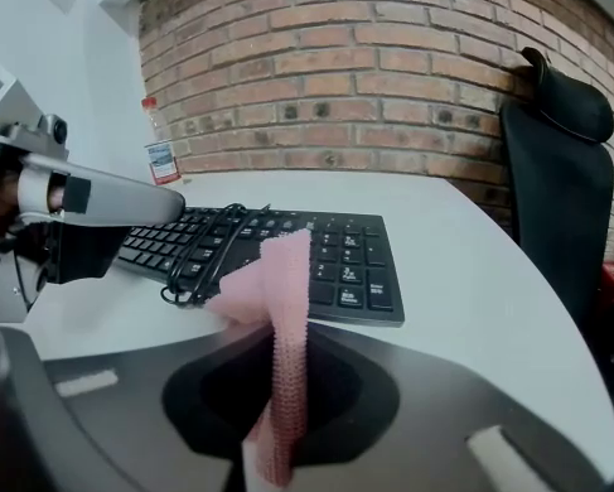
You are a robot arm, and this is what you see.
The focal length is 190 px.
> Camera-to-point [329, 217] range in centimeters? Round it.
20
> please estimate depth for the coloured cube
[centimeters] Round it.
not visible
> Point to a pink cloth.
[286, 290]
